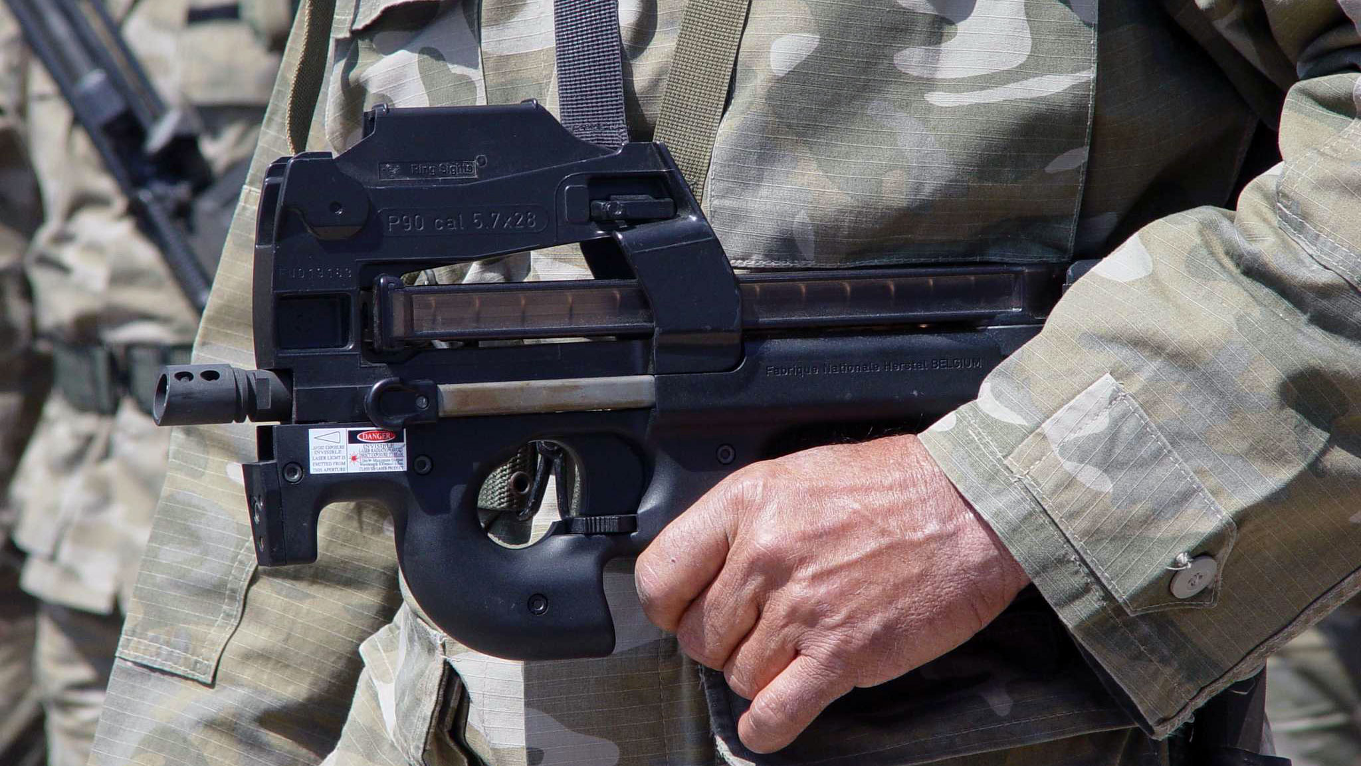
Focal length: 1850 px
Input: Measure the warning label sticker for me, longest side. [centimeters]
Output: 3.7
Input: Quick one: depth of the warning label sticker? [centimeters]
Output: 70.0
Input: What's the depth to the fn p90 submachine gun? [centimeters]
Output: 70.6
